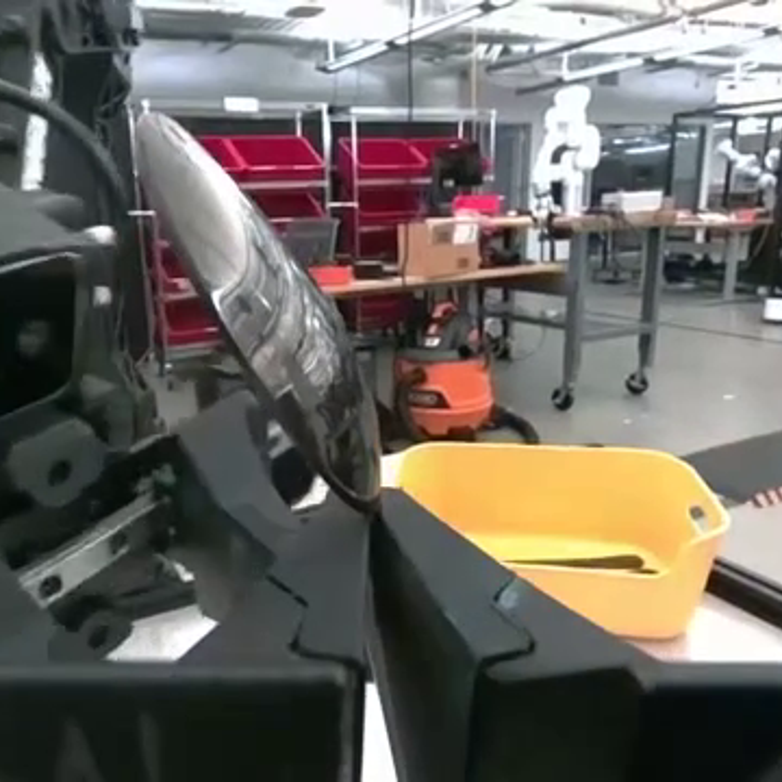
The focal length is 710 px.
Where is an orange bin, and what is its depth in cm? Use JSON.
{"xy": [602, 520], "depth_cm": 53.9}
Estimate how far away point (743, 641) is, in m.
0.422
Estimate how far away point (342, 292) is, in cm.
296.3
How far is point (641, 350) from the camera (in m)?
3.739
